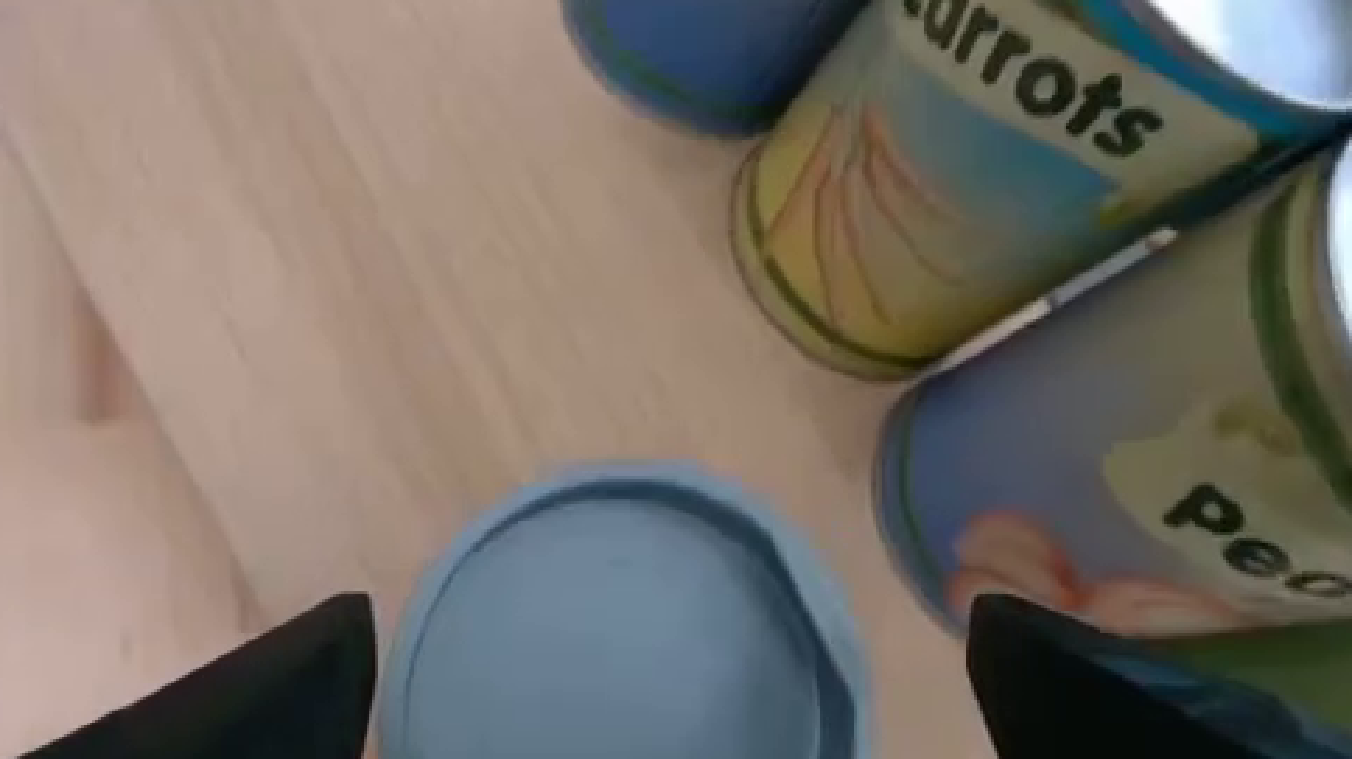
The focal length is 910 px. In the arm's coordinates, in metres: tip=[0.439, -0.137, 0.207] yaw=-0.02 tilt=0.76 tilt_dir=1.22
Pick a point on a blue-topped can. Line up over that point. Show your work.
Blue-topped can: pixel (622, 715)
Going straight down, the gripper lands at: (661, 635)
Offset right in the picture ≈ -0.005 m
Offset up in the picture ≈ -0.010 m
Picture right, in the arm's axes = (cos(yaw), sin(yaw)) = (cos(-0.02), sin(-0.02)) = (1.000, -0.020)
Picture up, in the arm's axes = (-sin(yaw), cos(yaw)) = (0.020, 1.000)
Move = offset right × picture right + offset up × picture up = -0.005 × (1.000, -0.020) + (-0.010) × (0.020, 1.000) = (-0.005, -0.010) m
New position = tip + move = (0.439, -0.137) + (-0.005, -0.010) = (0.434, -0.147) m
Distance to move = √((-0.005)² + (-0.010)²) = 0.011 m
Lined up to begin with (within 0.02 m)? 0.011 < 0.02, so yes
